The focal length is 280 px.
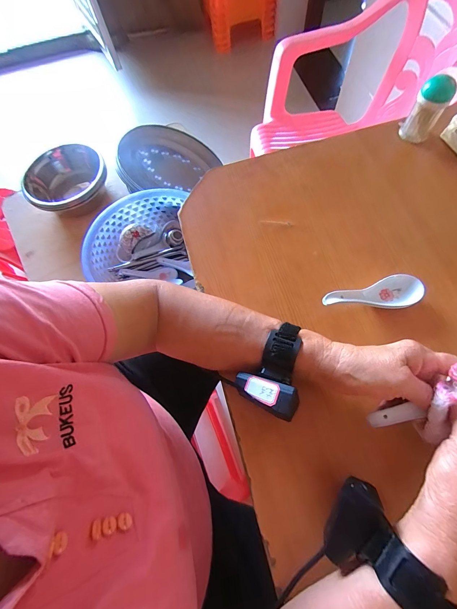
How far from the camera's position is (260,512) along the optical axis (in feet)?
1.024

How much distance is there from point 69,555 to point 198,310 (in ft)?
0.743

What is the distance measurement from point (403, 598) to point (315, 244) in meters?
0.385

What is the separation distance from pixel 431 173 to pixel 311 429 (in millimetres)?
466

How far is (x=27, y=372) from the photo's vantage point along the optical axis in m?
0.198

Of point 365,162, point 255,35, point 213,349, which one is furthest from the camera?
point 255,35

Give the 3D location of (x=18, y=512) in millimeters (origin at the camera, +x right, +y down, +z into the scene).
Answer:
(-122, 121, 165)

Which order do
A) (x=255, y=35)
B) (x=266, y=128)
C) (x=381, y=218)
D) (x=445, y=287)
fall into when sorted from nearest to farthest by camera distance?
(x=445, y=287), (x=381, y=218), (x=266, y=128), (x=255, y=35)

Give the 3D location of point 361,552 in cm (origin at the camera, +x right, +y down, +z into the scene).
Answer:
(11.5, 21.6, 24.6)

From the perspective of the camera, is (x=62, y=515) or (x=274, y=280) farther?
(x=274, y=280)

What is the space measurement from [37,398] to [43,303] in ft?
0.256

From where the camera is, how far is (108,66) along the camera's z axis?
183.6cm

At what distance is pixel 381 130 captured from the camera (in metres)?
0.504

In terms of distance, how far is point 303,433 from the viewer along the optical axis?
33.1 cm

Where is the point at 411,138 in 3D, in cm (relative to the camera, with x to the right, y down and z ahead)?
(31.4, -28.5, 48.6)

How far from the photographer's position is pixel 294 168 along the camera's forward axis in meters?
0.479

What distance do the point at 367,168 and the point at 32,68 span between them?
232.6cm

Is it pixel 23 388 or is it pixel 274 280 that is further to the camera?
pixel 274 280

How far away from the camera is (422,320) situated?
372 mm

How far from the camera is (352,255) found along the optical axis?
1.372 ft

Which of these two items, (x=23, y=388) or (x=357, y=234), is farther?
(x=357, y=234)

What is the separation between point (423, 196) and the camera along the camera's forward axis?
455 millimetres

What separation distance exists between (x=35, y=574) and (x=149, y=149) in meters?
0.847
